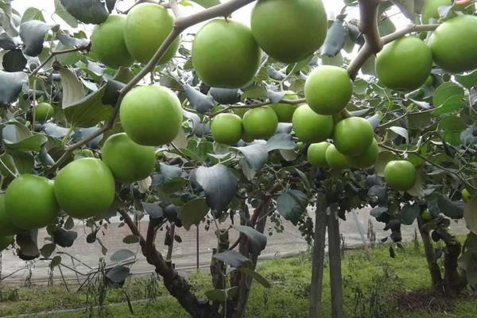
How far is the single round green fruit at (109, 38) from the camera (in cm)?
51.9
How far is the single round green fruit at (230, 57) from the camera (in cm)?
40.0
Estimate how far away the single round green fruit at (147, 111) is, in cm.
48.3
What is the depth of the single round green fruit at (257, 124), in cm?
95.8
